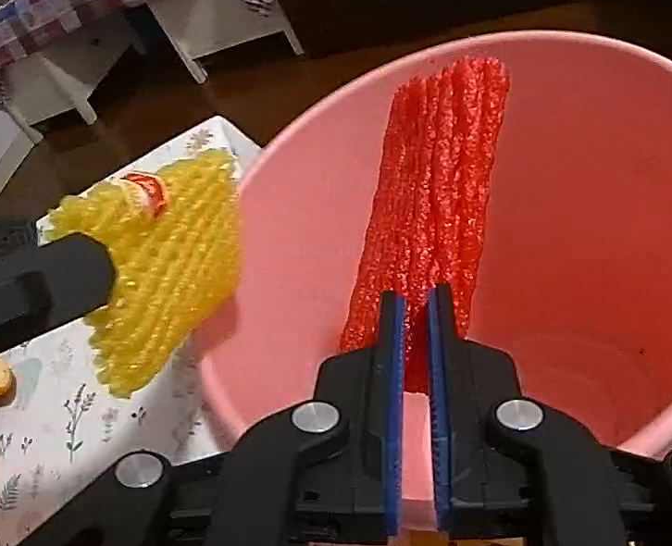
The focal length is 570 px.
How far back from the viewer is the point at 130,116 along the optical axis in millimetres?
1748

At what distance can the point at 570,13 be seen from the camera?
1.062 metres

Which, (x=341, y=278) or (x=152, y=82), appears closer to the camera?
(x=341, y=278)

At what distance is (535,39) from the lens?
23.7 centimetres

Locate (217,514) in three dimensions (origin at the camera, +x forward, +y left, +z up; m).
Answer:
(0.067, 0.015, -0.031)

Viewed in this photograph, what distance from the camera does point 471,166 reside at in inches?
5.22

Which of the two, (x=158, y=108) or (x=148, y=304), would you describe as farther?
(x=158, y=108)

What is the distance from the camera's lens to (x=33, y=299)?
116mm

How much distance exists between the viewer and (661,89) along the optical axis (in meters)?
0.198

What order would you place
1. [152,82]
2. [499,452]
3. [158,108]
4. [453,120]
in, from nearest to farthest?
[499,452], [453,120], [158,108], [152,82]

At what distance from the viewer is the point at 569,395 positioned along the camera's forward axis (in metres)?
0.349

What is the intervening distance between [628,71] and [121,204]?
8.13 inches

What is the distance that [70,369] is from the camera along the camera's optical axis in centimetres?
30.3

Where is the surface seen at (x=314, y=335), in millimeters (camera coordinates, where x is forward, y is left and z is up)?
(281, 11, -31)

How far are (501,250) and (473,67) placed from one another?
0.224 meters

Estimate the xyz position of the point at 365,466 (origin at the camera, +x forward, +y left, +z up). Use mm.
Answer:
(80, -4, -29)

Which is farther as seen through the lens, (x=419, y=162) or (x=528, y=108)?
(x=528, y=108)

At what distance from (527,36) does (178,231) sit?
0.613 feet

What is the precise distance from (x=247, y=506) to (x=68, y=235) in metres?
0.088

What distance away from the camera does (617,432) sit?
0.324 m

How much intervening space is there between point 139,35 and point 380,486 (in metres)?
2.299

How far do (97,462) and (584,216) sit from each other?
287 mm

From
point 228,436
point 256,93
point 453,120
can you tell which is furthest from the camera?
point 256,93
